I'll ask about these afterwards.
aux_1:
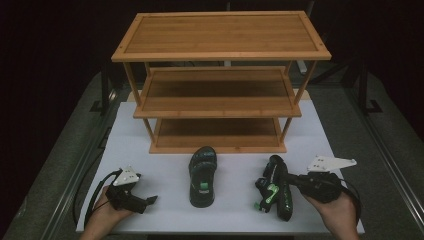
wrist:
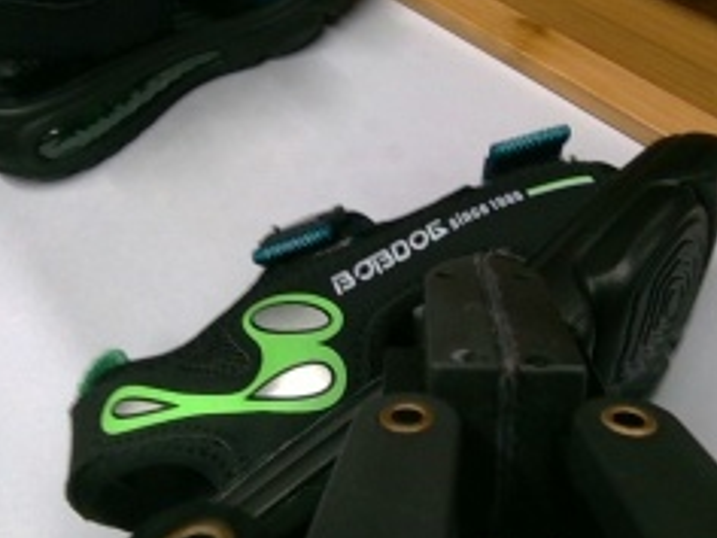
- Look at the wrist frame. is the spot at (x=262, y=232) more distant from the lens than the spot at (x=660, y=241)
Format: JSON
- {"value": true}
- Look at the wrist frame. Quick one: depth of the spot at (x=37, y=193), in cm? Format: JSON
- {"value_cm": 26.8}
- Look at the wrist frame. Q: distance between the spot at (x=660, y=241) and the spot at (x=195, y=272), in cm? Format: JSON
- {"value_cm": 16.2}
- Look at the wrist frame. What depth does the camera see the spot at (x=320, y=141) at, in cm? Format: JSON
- {"value_cm": 26.2}
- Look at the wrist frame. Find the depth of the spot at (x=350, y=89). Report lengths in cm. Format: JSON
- {"value_cm": 27.7}
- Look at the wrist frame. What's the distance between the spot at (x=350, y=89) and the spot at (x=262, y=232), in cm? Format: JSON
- {"value_cm": 7.9}
